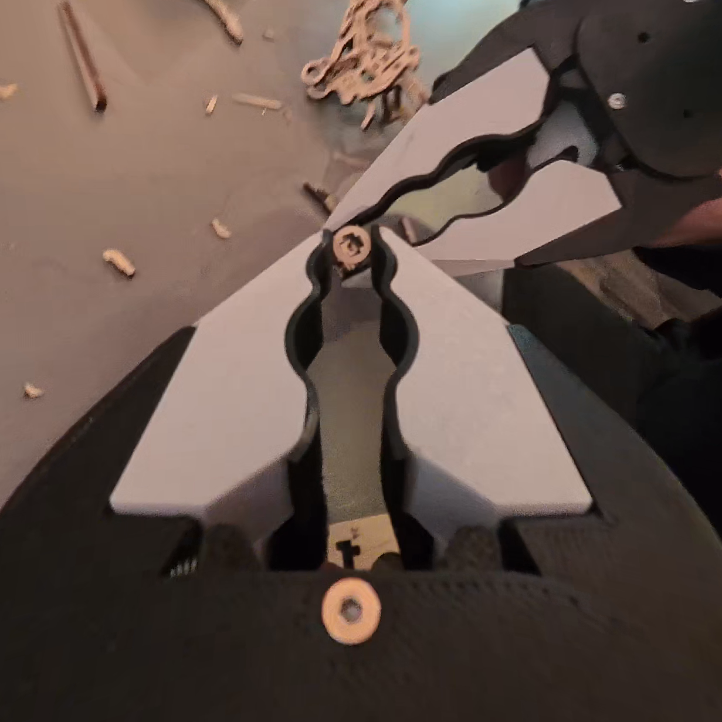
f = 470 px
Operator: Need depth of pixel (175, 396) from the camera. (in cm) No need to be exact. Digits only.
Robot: 8
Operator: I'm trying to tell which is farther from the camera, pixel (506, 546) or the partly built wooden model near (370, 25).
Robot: partly built wooden model near (370, 25)
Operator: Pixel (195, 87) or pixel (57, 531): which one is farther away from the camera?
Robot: pixel (195, 87)
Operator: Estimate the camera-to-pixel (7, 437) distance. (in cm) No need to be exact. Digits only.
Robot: 13
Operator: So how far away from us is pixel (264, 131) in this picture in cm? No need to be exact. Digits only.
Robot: 22
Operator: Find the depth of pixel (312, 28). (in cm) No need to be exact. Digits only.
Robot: 26
